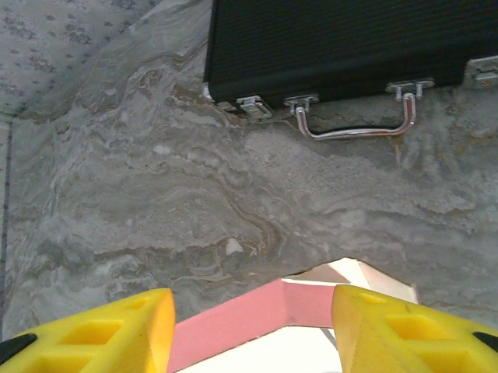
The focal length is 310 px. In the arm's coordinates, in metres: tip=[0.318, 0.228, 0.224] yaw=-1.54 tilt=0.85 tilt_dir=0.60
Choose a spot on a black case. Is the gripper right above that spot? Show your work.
Black case: pixel (275, 50)
Spot straight below the gripper: (377, 274)
Gap right in the image: about -0.052 m
Gap up in the image: about 0.201 m
Image right, in the arm's axes = (cos(yaw), sin(yaw)) = (cos(-1.54), sin(-1.54)) = (0.031, -1.000)
Image up, in the arm's axes = (-sin(yaw), cos(yaw)) = (1.000, 0.031)
Move = gap right * image right + gap up * image up = -0.052 * (0.031, -1.000) + 0.201 * (1.000, 0.031) = (0.199, 0.058) m
Goal = tip + move = (0.318, 0.228) + (0.199, 0.058) = (0.517, 0.286) m
Distance to move = sqrt(0.199^2 + 0.058^2) = 0.207 m
Lined up (within 0.02 m)? 0.207 >= 0.02, so no
